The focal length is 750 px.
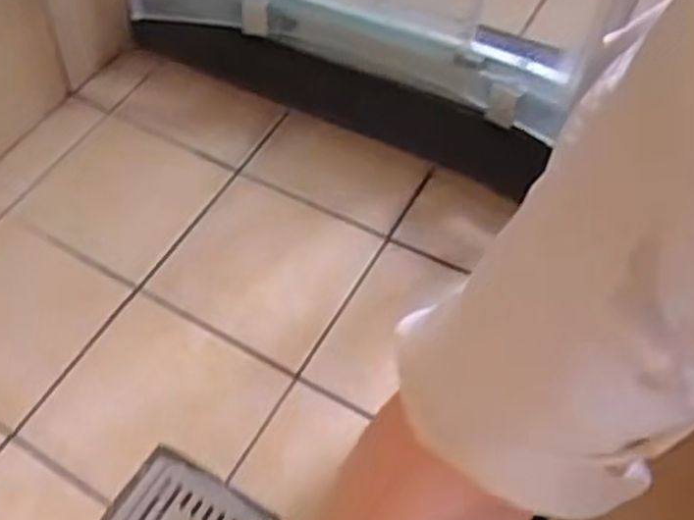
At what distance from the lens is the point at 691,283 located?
219 millimetres

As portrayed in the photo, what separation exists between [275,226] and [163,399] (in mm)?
178

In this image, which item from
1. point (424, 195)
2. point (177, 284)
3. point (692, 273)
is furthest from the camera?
point (424, 195)

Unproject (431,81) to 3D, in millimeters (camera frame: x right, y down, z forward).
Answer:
(66, -145, 630)

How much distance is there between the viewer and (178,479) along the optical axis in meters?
0.504

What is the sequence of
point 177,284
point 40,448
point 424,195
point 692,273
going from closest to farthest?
point 692,273 → point 40,448 → point 177,284 → point 424,195

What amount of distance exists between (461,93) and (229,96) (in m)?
0.217

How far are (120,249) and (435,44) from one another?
0.302m

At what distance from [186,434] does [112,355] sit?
85mm

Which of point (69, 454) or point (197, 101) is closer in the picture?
point (69, 454)

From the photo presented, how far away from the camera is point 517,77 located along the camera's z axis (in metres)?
0.590

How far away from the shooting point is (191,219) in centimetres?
62.2

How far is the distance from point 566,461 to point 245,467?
30.6 cm

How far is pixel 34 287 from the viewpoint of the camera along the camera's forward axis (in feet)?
1.873

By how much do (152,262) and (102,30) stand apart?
0.864 ft

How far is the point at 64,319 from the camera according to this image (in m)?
0.565

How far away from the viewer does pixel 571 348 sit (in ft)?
0.774

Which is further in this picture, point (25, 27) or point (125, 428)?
point (25, 27)

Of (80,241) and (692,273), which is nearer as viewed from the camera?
(692,273)

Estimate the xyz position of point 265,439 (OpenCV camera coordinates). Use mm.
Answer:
(-58, 126, 527)

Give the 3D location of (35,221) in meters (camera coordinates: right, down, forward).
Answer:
(-0.263, -0.033, 0.605)

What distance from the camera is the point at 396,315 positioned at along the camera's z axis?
591mm

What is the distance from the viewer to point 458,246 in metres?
0.625
